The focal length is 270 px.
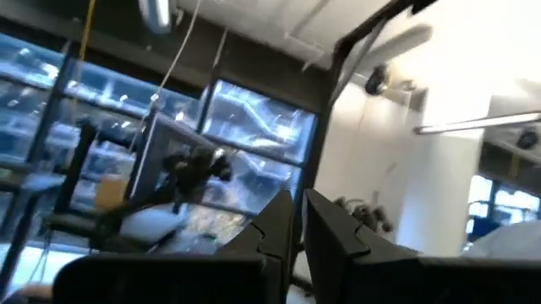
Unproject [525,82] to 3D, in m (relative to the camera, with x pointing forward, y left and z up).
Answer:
(2.481, -2.311, 0.664)

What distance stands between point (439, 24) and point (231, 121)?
2064 mm

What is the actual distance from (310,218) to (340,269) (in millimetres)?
27

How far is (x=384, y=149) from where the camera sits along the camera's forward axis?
3081 mm

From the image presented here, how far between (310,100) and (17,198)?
9.289 ft

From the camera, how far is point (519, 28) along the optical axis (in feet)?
6.595

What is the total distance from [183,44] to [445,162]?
9.534 ft

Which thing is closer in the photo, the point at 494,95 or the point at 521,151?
the point at 494,95

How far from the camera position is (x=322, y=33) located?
8.671 ft

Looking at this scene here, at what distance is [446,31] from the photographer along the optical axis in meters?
2.246

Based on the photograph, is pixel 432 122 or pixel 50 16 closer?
pixel 50 16

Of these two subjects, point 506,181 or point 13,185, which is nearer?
point 13,185

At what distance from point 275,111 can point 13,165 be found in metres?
2.399

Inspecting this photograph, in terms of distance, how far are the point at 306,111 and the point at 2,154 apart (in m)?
2.835

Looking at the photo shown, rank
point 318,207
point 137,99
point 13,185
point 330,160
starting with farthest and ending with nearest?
point 330,160, point 137,99, point 13,185, point 318,207

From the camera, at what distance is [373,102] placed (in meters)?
3.141

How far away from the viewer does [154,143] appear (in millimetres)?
958

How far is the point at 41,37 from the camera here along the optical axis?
2.303 metres

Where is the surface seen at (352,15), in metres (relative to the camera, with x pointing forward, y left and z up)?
(2.349, -0.691, 1.203)

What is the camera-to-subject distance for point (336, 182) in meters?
2.932

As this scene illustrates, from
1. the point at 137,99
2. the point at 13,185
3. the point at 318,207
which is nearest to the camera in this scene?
the point at 318,207

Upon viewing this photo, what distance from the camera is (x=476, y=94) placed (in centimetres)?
269.2

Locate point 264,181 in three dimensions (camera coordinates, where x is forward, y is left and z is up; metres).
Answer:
(3.027, 0.097, -0.301)
